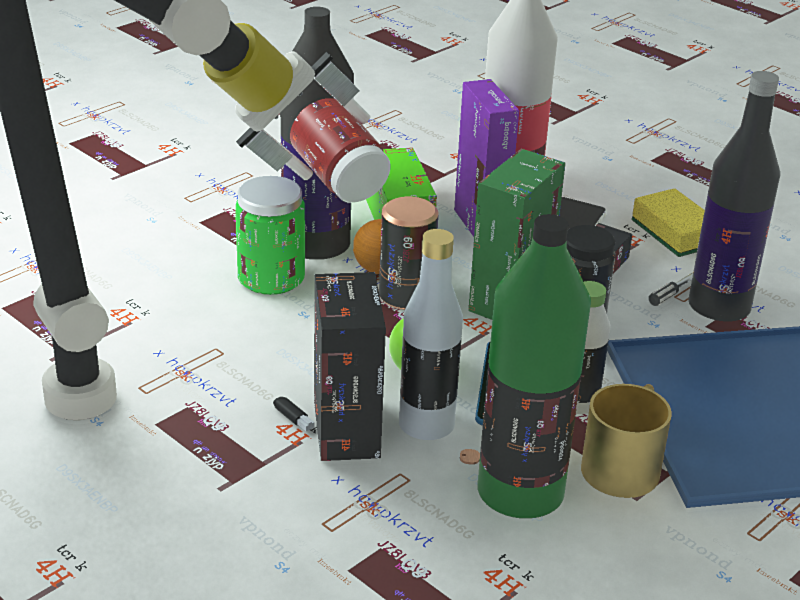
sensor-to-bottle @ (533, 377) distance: 127cm.
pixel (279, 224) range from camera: 162cm.
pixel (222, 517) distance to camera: 135cm.
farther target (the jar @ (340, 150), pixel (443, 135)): Pixel (443, 135).
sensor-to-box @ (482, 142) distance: 172cm.
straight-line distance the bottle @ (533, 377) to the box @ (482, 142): 52cm.
